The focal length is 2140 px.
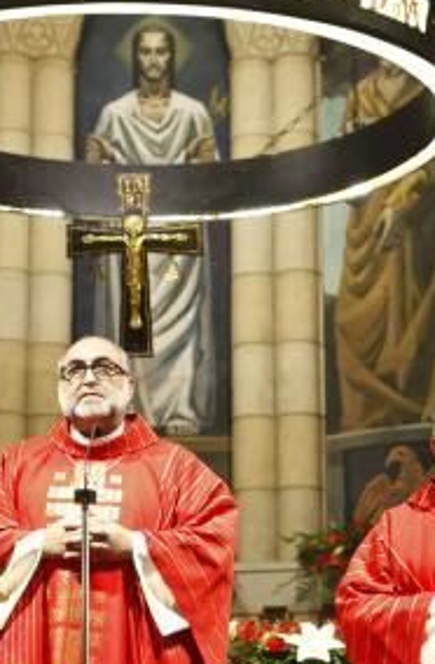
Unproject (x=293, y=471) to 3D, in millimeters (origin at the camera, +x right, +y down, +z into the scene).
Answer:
(552, 1012, 15587)

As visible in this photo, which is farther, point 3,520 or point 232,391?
point 232,391

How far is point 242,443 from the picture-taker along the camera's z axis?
15806 millimetres

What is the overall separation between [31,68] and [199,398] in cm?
289

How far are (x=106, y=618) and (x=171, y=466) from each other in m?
0.61

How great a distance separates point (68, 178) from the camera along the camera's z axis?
11.2 meters

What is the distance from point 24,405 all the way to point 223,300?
5.70ft

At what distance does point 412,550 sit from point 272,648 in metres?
2.54

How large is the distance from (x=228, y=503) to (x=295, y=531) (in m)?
8.74

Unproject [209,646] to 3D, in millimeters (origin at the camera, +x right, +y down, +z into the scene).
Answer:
(-25, 939, 6393)

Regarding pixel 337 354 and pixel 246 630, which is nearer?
pixel 246 630

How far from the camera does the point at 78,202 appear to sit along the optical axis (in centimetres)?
1116

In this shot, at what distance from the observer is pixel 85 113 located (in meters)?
16.6

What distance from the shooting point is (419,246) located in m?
15.8

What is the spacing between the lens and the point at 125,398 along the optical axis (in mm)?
6710

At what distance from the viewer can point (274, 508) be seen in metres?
15.5

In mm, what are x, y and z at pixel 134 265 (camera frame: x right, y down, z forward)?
(-377, -303, 9702)

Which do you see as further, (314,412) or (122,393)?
(314,412)

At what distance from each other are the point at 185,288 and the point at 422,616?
1000 centimetres

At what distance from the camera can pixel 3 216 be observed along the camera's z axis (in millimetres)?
16209

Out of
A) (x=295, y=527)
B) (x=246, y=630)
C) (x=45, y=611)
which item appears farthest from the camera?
(x=295, y=527)

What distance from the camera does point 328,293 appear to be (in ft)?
52.8

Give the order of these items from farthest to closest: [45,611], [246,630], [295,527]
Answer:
[295,527]
[246,630]
[45,611]
